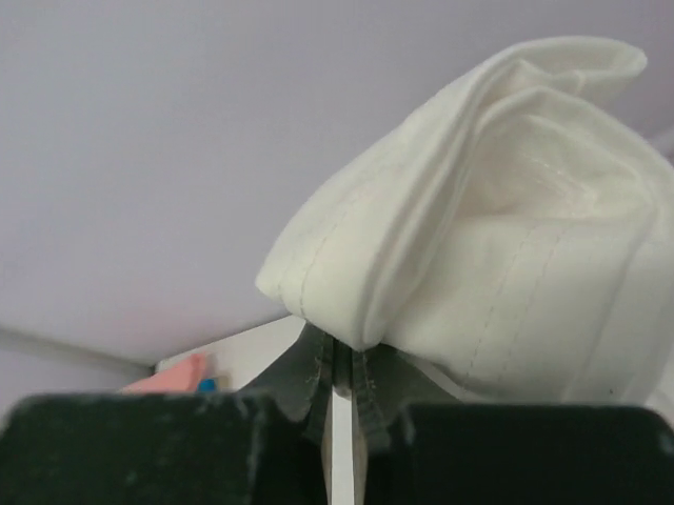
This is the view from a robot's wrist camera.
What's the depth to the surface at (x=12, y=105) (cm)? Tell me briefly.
Depth: 36.7 cm.
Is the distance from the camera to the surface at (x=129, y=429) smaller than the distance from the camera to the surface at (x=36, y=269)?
yes
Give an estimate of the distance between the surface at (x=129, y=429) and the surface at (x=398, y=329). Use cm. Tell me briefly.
Approximately 7.5 cm.
